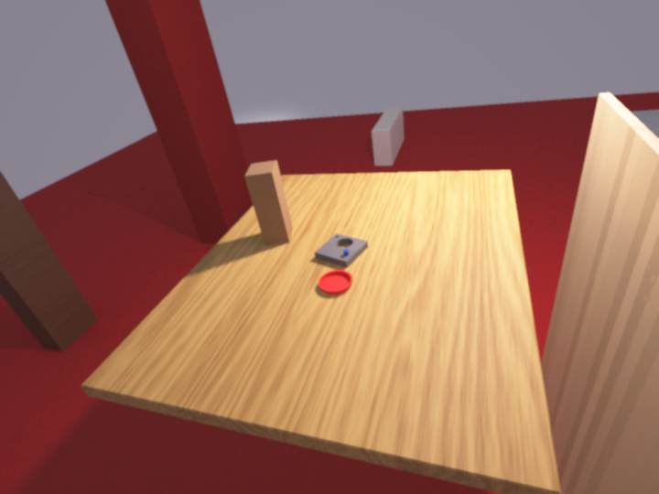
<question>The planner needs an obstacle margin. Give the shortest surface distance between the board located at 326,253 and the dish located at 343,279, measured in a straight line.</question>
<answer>2 cm</answer>
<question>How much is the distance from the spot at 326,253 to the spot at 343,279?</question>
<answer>8 cm</answer>
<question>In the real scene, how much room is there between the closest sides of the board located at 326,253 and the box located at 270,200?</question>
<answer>10 cm</answer>
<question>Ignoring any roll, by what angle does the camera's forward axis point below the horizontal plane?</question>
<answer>33°</answer>
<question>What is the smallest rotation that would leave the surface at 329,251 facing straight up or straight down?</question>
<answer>1°</answer>
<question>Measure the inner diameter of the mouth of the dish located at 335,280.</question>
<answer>6 cm</answer>
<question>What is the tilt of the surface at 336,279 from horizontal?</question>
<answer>1°</answer>
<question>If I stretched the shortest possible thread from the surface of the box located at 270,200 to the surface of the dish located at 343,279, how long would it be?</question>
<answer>17 cm</answer>
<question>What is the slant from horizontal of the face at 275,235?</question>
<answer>90°</answer>
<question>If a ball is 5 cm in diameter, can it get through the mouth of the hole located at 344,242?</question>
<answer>no</answer>
